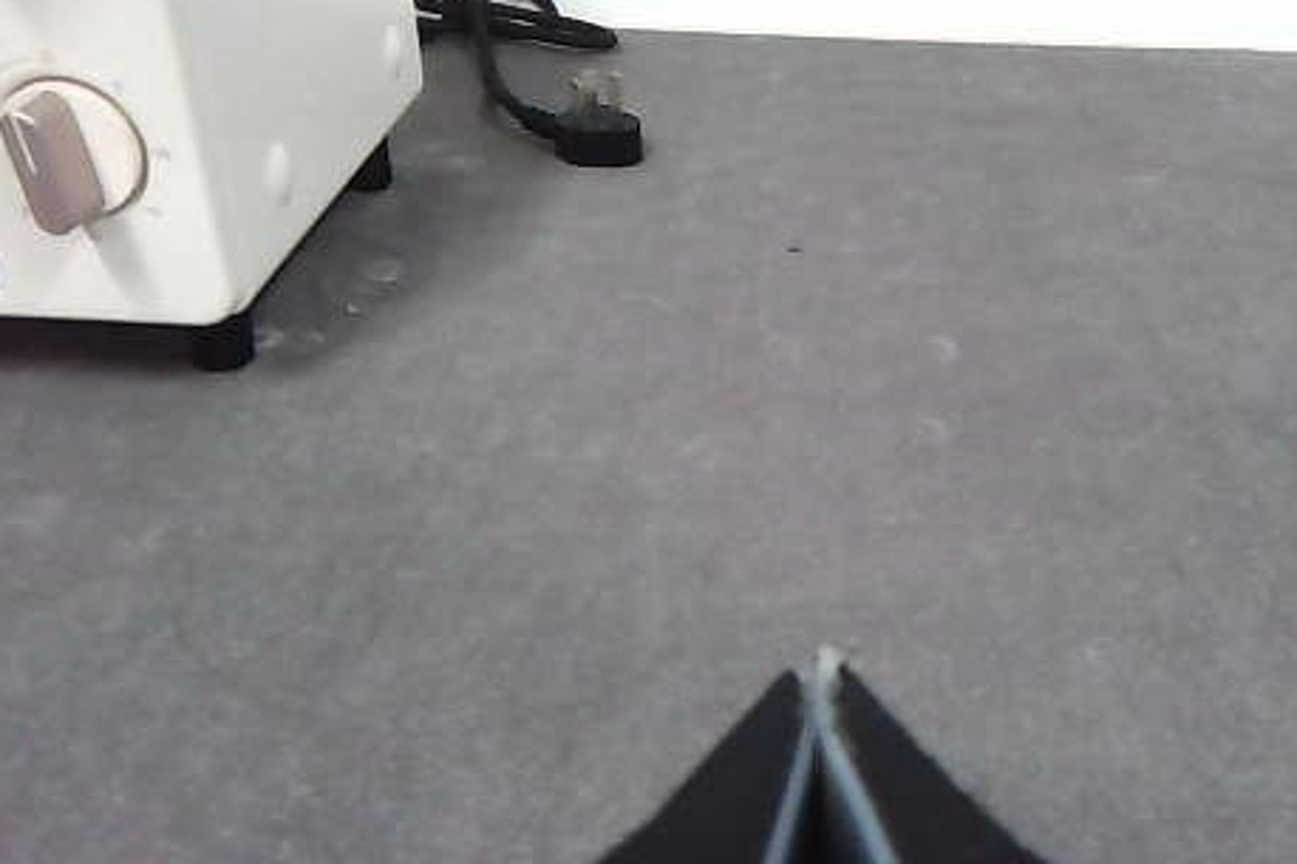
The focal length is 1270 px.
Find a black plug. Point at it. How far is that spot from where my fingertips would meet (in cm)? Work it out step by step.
Where the fingertips would meet: at (825, 698), depth ≈ 13.4 cm
Black plug: at (598, 131), depth ≈ 54.8 cm
Forward = object depth − fingertip depth = 54.8 − 13.4 = 41.4 cm
Right of the fingertips ≈ -9.8 cm
Down from the fingertips ≈ -16.4 cm
Distance = √(forward² + right² + down²) = √(41.4² + (-9.8)² + (-16.4)²) = 45.6 cm
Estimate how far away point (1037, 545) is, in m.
0.35
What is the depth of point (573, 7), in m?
0.71
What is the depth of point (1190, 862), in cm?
26.4
